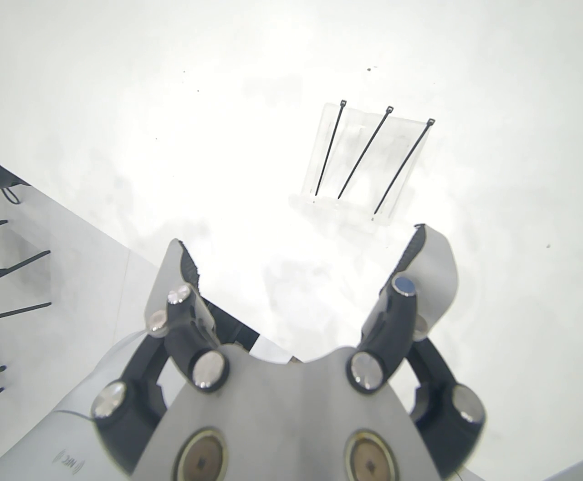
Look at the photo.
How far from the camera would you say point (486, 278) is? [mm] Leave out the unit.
220
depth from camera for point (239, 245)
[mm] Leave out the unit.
285
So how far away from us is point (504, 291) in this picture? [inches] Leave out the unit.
8.6
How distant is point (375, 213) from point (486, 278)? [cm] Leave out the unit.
13.8
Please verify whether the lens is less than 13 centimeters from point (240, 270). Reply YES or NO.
NO
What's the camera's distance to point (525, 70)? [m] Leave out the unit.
0.168
